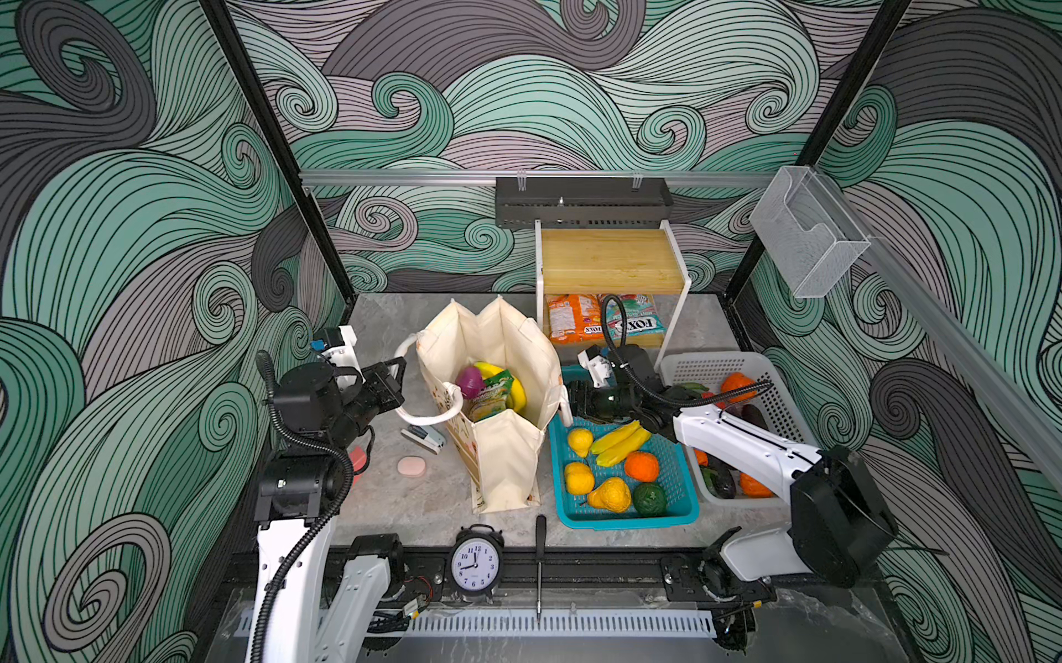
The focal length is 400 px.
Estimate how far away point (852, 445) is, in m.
0.833
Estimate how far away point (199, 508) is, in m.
0.705
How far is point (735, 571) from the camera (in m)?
0.624
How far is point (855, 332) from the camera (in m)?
0.824
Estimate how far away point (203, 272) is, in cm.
71.3
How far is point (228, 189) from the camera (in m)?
0.767
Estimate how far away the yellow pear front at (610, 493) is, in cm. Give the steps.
Opposite edges: (590, 489), (631, 497)
Actual size ≈ 8.2 cm
Size in the image = √((631 − 590)² + (497 − 489)²) = 42 px
Depth = focal length × actual size / size in the image = 400 × 8.2 / 42 = 78.1 cm
